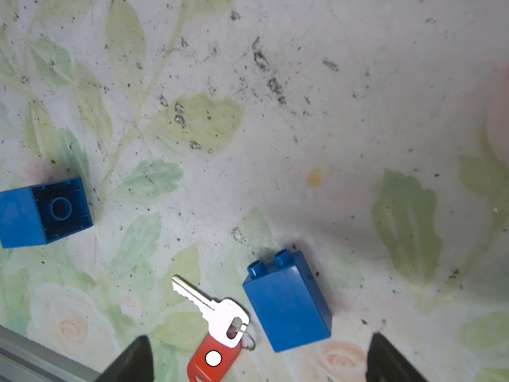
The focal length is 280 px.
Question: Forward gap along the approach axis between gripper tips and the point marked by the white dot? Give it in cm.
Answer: 5 cm

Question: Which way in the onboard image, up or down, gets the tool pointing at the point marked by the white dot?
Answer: down

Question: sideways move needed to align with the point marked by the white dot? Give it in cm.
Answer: 3 cm left

